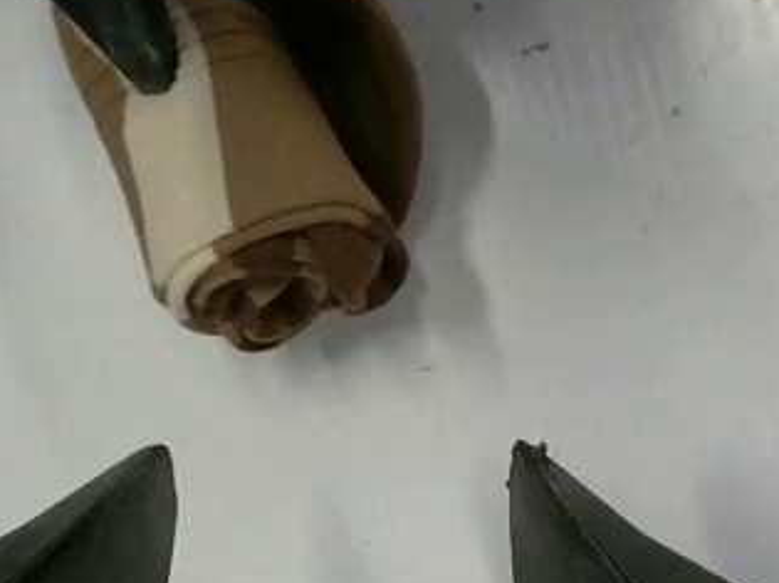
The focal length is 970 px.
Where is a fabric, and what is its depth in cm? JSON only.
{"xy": [265, 233], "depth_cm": 18.1}
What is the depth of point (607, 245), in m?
0.210
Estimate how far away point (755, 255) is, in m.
0.200
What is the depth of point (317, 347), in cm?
23.5
